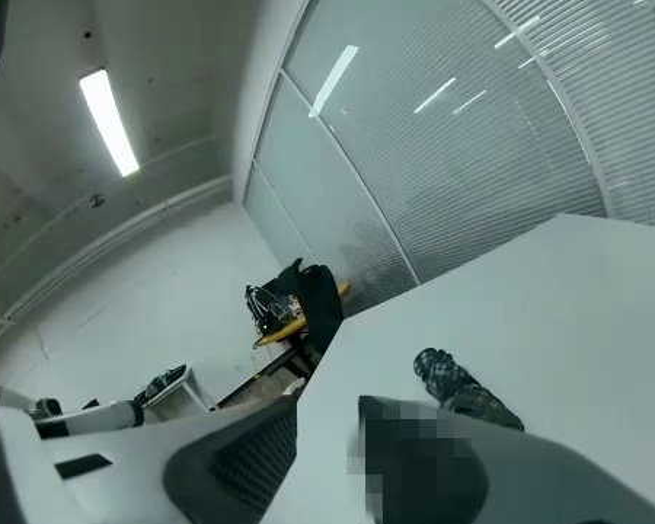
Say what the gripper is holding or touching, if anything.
Unclear; its tip is blurred out
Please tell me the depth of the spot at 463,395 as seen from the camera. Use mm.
203 mm.
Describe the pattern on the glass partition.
It shows narrow parallel stripes from the slatted blinds, along with bright reflections of lights.
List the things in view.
White table, dark patterned object, office chair, glass partition with blinds, ceiling light, small table with a black bag or cloth
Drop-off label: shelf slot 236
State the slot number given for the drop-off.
The drop-off is shelf slot 236.
